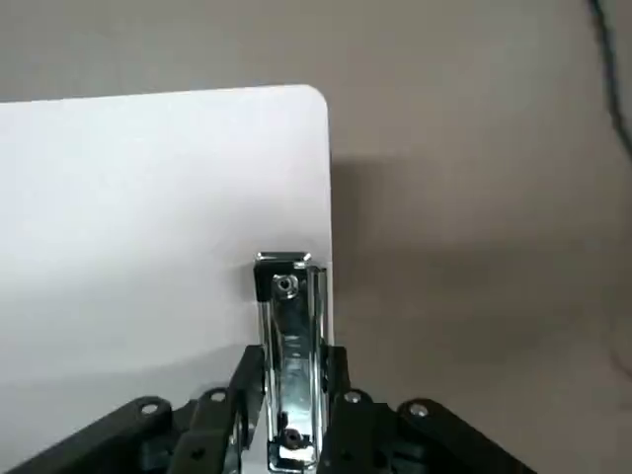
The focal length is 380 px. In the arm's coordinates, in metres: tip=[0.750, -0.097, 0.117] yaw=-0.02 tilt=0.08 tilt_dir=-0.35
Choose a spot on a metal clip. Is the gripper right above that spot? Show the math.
Metal clip: pixel (288, 325)
Where the gripper would land: (297, 366)
Error right in the picture: about -0.003 m
Error up in the picture: about 0.020 m
Picture right, in the arm's axes = (cos(yaw), sin(yaw)) = (cos(-0.02), sin(-0.02)) = (1.000, -0.020)
Picture up, in the arm's axes = (-sin(yaw), cos(yaw)) = (0.020, 1.000)
Move = error right * picture right + error up * picture up = -0.003 * (1.000, -0.020) + 0.020 * (0.020, 1.000) = (-0.003, 0.020) m
New position = tip + move = (0.750, -0.097) + (-0.003, 0.020) = (0.747, -0.077) m
Distance to move = sqrt((-0.003)^2 + 0.020^2) = 0.02022 m
Lined up (within 0.02 m)? 0.02022 >= 0.02, so no
